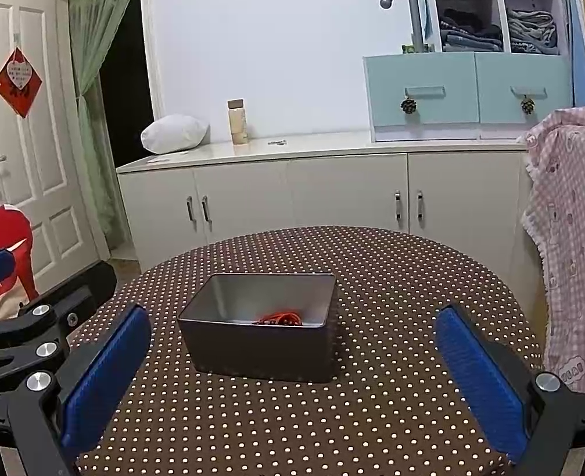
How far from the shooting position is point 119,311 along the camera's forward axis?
18.21 inches

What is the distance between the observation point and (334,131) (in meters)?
1.510

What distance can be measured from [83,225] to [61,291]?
2419 millimetres

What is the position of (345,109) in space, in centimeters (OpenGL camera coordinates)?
(23.0, 54.7, -145.7)

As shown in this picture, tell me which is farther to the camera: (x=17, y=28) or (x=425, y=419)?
(x=17, y=28)

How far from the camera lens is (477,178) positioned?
993mm

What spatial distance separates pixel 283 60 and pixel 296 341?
143.7 cm

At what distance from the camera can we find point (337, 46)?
4.457ft

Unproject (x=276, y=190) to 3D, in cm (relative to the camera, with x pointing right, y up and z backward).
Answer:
(-5.2, 15.8, -119.6)

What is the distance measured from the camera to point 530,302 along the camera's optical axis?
109.0cm

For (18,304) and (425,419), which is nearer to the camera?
(425,419)

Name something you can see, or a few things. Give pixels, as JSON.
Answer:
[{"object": "red jewelry", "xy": [279, 317]}]

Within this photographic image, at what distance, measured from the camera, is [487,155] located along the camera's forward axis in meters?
0.957

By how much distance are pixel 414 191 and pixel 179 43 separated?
4.391ft

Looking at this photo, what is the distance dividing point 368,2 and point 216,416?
153.0 centimetres

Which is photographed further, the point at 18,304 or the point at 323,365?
the point at 18,304

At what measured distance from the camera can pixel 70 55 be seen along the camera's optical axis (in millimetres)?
1885

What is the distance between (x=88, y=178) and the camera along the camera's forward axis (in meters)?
2.173
